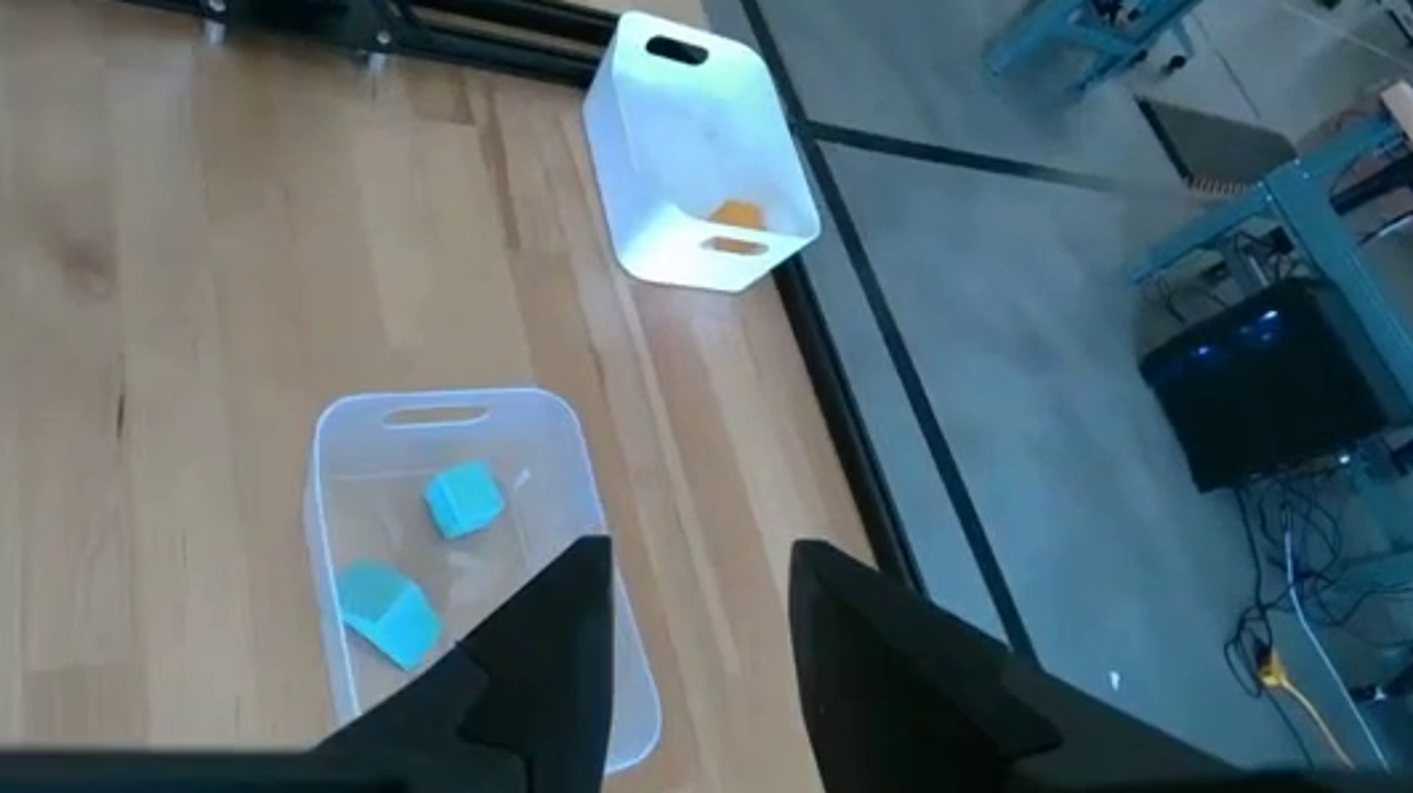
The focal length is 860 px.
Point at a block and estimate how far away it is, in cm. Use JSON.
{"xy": [384, 600], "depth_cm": 43.2}
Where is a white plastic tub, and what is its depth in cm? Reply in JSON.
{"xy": [690, 145], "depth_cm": 73.2}
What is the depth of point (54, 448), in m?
0.415
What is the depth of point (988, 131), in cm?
298.5
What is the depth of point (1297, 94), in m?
4.492
